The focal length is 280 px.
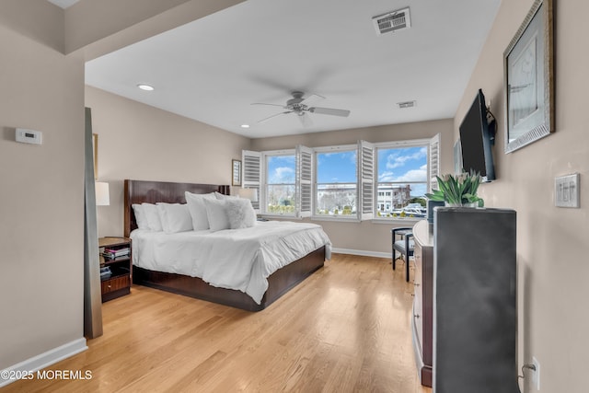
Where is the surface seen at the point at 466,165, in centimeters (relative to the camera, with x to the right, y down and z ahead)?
(166, -30, 268)

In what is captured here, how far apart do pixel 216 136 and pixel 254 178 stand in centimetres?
132

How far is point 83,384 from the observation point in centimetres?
177

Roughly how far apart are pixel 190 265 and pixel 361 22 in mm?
2909

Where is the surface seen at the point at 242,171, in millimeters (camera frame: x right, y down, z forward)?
(-1147, -548, 6109)

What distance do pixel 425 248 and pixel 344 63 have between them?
2017 millimetres

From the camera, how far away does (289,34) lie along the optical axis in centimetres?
232

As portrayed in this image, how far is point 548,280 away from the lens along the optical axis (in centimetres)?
124

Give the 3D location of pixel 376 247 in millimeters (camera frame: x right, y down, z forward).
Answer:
(1590, 977, 5344)

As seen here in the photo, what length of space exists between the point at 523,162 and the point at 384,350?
162cm

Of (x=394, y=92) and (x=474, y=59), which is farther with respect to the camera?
(x=394, y=92)

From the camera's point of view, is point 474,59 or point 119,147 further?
point 119,147

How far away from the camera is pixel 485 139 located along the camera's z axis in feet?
6.62

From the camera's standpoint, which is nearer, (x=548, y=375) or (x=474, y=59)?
(x=548, y=375)

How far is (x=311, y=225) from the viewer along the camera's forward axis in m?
4.35

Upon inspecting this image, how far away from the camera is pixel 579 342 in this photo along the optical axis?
38.9 inches

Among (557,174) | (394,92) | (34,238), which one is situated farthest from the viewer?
(394,92)

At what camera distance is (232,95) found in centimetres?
373

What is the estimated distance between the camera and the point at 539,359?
4.26 feet

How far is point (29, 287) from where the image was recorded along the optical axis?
1.89 meters

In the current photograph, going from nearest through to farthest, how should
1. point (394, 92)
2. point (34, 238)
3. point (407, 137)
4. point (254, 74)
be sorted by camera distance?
point (34, 238)
point (254, 74)
point (394, 92)
point (407, 137)

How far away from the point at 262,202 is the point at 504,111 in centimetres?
526

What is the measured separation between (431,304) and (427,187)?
3773 mm
